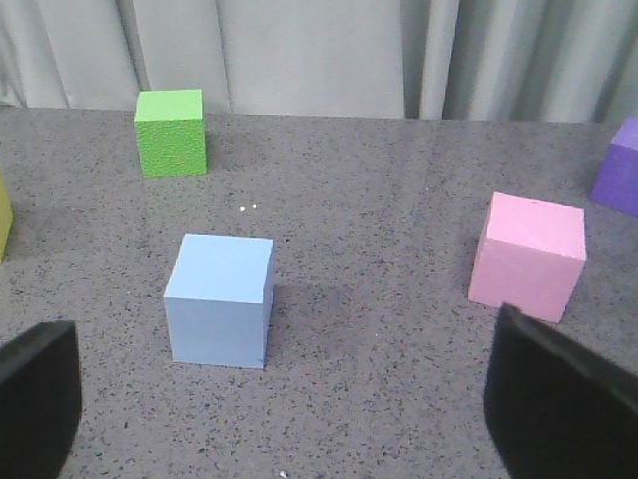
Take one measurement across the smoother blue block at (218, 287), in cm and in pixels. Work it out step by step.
True span ≈ 8.2 cm
Edge pixels: (214, 363), (222, 237)
Span in pixels = √((222 - 214)² + (363 - 237)²) = 126 px
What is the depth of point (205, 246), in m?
0.386
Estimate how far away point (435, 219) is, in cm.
51.2
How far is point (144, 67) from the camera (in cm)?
64.4
